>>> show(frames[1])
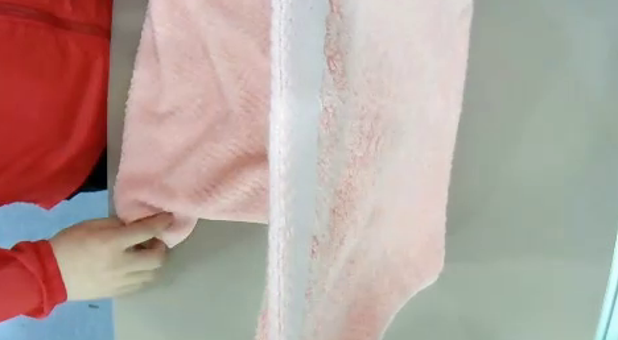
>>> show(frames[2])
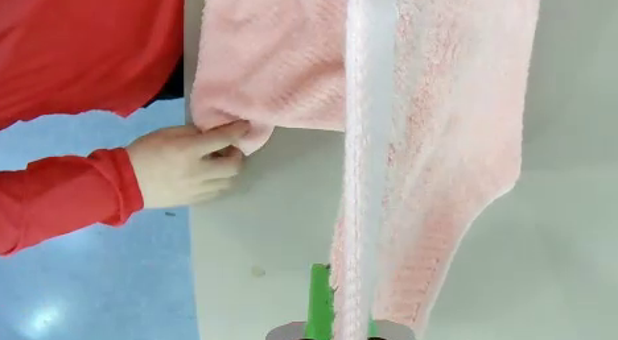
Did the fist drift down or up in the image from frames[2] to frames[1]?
Down

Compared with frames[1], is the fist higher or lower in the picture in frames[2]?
Higher

